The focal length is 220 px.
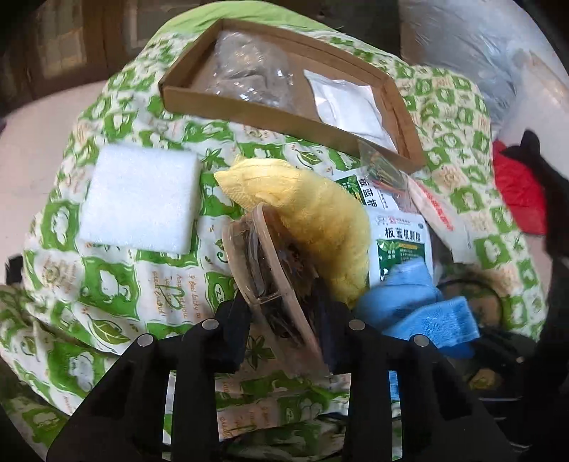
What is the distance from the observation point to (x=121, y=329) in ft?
0.30

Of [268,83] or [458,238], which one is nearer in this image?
[458,238]

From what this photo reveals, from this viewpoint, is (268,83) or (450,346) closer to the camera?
(450,346)

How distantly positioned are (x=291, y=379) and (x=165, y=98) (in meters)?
0.25

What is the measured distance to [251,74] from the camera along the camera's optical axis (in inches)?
7.24

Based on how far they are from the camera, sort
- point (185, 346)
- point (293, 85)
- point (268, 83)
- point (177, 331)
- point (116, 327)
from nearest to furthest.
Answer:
point (185, 346) < point (116, 327) < point (177, 331) < point (268, 83) < point (293, 85)

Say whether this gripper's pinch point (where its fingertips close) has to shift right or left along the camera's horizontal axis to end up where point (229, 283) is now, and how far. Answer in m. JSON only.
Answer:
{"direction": "left", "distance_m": 0.034}

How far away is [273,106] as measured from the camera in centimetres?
18.2

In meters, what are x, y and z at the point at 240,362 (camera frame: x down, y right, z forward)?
(0.046, -0.015, 0.067)

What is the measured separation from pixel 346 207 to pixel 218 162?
0.354 ft

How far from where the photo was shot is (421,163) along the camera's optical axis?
22.3 cm

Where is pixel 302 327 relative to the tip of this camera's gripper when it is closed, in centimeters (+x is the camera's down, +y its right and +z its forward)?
(0.2, 0.8, -5.1)

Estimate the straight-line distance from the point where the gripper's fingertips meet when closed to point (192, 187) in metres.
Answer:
0.09

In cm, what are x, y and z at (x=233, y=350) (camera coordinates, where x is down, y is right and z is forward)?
(4.2, -1.7, 6.9)

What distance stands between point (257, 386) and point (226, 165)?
0.16 meters

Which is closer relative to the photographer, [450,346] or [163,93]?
[450,346]

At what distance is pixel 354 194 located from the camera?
18.4 centimetres

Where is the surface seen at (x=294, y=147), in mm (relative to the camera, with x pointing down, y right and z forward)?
(-83, 13, 202)

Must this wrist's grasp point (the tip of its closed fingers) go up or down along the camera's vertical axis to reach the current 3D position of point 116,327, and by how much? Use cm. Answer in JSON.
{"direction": "down", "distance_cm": 1.9}

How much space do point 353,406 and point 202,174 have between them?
0.16 metres

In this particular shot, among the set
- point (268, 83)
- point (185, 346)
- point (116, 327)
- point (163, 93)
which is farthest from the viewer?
point (268, 83)

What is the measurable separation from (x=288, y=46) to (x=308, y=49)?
32mm

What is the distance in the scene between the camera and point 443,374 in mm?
46

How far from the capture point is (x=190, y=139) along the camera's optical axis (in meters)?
0.17

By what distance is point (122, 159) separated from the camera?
0.11 m

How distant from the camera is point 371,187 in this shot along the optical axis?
7.31 inches

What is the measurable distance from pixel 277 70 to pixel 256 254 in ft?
0.74
